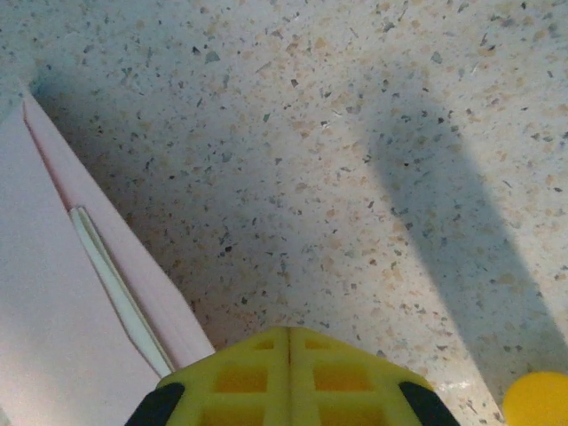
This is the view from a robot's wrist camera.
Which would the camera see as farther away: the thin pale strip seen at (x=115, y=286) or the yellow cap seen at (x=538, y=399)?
the thin pale strip
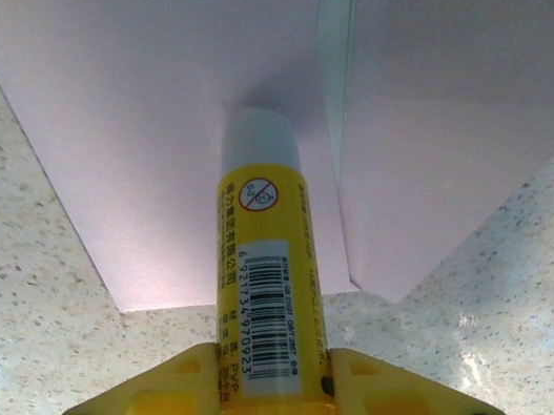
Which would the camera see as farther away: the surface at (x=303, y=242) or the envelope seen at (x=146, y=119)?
the envelope seen at (x=146, y=119)
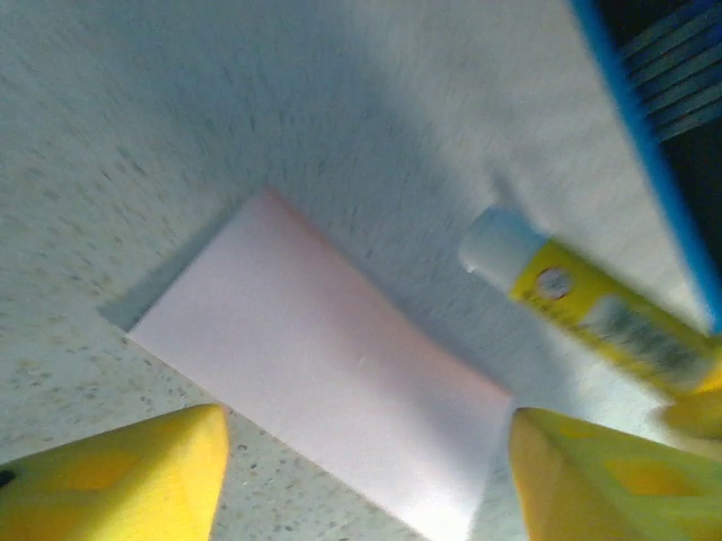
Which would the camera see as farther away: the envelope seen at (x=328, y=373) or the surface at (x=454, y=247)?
the surface at (x=454, y=247)
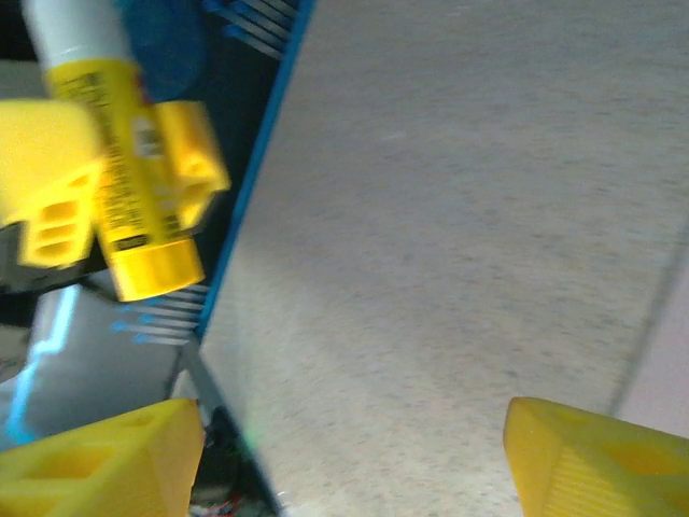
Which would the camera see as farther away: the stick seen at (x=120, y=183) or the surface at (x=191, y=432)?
the stick seen at (x=120, y=183)
